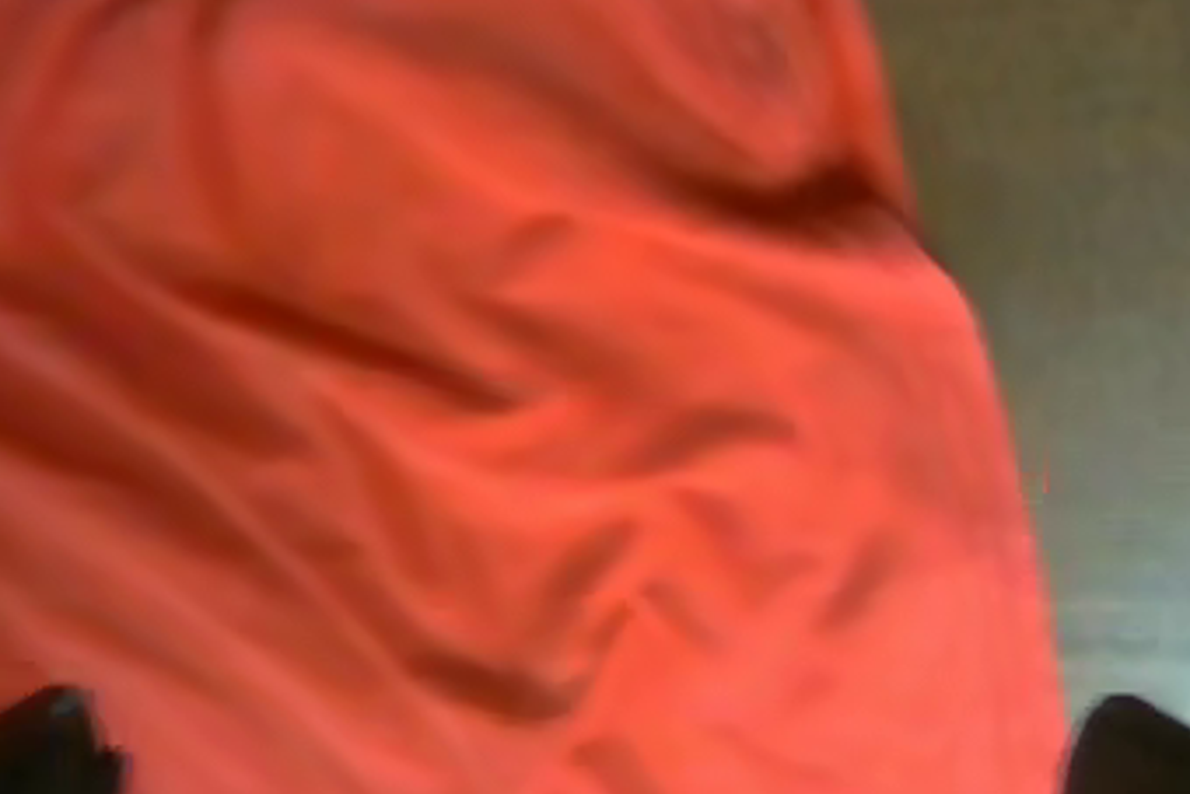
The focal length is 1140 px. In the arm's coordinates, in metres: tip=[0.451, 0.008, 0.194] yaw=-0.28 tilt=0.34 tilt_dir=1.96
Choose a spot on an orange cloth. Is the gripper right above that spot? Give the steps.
Orange cloth: pixel (351, 341)
Going straight down, the gripper lands at: (757, 349)
Gap right in the picture ~ -0.108 m
Gap up in the picture ~ -0.003 m
Picture right, in the arm's axes = (cos(yaw), sin(yaw)) = (cos(-0.28), sin(-0.28)) = (0.961, -0.276)
Picture up, in the arm's axes = (-sin(yaw), cos(yaw)) = (0.276, 0.961)
Move = gap right * picture right + gap up * picture up = -0.108 * (0.961, -0.276) + (-0.003) * (0.276, 0.961) = (-0.105, 0.027) m
Goal = tip + move = (0.451, 0.008) + (-0.105, 0.027) = (0.346, 0.035) m
Length of the move = sqrt((-0.105)**2 + 0.027**2) = 0.108 m
Lined up (within 0.02 m)? 0.108 >= 0.02, so no
